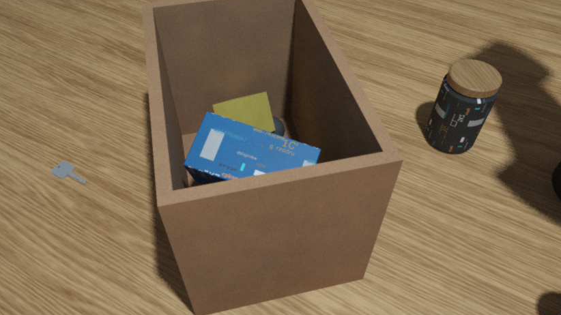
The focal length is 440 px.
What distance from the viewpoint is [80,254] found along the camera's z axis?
1.795ft

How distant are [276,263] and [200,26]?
305mm

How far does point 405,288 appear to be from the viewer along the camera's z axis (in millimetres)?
524

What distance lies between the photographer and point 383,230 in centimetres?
57.6

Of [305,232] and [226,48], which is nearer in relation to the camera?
[305,232]

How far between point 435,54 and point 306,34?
39.1cm

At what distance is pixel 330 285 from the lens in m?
0.52

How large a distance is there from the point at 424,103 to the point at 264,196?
473 mm

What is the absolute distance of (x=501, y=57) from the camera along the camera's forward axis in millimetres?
822

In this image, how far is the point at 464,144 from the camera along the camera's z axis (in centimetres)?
64.5

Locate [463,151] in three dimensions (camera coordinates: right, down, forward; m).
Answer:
(0.269, -0.010, 0.657)

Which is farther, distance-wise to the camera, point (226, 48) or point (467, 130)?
point (467, 130)

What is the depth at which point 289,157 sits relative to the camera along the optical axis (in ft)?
1.48

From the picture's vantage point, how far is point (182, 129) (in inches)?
26.40

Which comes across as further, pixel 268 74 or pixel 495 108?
pixel 495 108

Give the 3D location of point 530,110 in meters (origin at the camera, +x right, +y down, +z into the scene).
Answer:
(0.408, -0.076, 0.728)

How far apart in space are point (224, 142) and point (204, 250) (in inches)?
4.59
